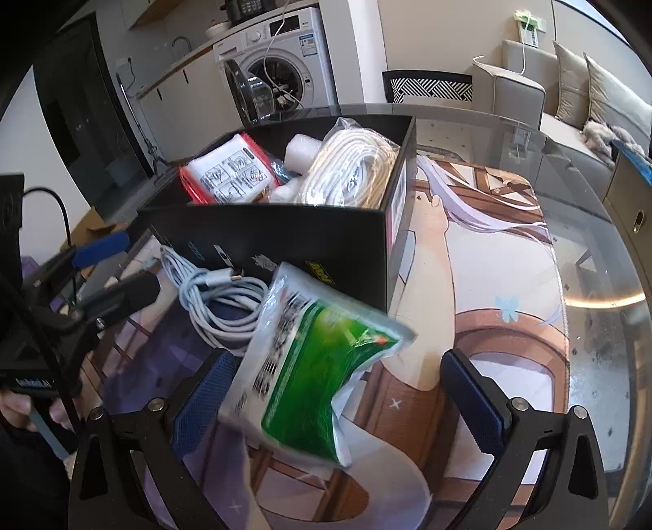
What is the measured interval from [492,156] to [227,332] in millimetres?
501

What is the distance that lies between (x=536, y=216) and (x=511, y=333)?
12.7 cm

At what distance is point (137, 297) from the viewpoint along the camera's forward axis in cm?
9.6

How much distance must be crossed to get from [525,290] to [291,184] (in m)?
0.177

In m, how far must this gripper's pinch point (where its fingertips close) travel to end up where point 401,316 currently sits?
0.039

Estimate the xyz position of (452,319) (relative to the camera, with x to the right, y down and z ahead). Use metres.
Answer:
(0.064, 0.020, 0.129)

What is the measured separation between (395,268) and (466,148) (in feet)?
1.284

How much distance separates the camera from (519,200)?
0.180 m

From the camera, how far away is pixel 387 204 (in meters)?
0.081

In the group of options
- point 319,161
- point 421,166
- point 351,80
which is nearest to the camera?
point 319,161

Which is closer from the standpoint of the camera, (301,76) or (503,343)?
(503,343)

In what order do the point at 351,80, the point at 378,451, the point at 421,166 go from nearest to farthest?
1. the point at 378,451
2. the point at 421,166
3. the point at 351,80

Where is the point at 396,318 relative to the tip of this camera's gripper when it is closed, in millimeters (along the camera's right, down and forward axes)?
(31, -16, 7)

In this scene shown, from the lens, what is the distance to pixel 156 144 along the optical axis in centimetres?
155.0

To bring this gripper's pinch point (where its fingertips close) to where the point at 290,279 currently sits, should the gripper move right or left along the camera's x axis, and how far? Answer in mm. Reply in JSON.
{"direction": "left", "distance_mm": 24}

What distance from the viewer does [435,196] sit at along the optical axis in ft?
0.643

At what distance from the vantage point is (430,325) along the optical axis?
0.130 m

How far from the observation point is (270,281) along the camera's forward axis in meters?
0.144

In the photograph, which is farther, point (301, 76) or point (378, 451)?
point (301, 76)

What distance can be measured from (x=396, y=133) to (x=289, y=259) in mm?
116

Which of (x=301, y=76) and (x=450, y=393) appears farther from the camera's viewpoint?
(x=301, y=76)

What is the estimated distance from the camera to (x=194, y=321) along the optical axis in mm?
138

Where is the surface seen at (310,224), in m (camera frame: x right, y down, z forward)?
(-0.010, -0.022, 0.093)

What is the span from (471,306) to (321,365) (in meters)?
0.094

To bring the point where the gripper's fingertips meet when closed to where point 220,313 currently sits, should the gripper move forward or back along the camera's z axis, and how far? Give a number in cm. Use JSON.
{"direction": "forward", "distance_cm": 2.9}

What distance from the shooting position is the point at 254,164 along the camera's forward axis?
0.156 meters

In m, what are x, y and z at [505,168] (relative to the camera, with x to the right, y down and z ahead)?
(0.320, -0.218, 0.363)
